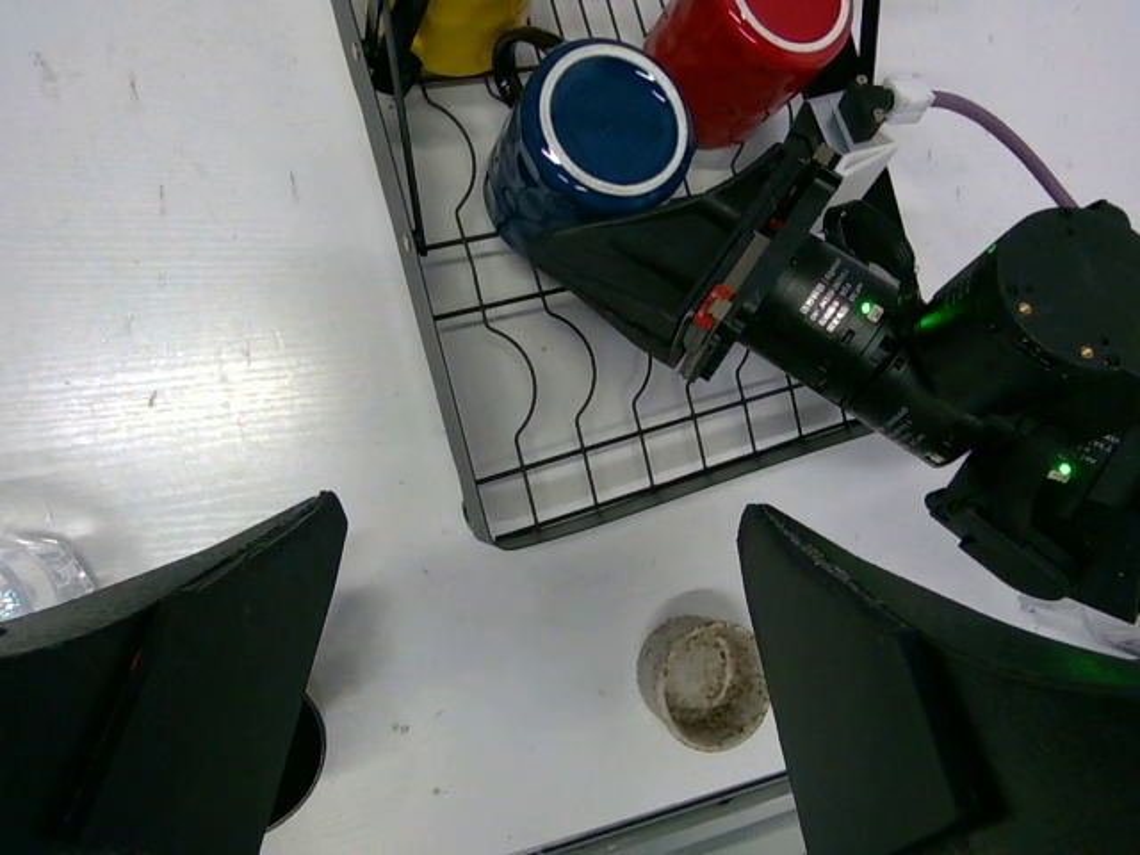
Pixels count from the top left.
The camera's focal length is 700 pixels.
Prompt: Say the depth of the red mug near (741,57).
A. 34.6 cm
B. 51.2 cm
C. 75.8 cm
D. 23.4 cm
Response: A

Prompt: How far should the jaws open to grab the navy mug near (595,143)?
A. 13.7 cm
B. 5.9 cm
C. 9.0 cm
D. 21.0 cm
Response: C

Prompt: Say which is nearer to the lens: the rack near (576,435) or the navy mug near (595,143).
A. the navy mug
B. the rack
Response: A

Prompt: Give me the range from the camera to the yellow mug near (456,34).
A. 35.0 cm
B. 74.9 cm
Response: A

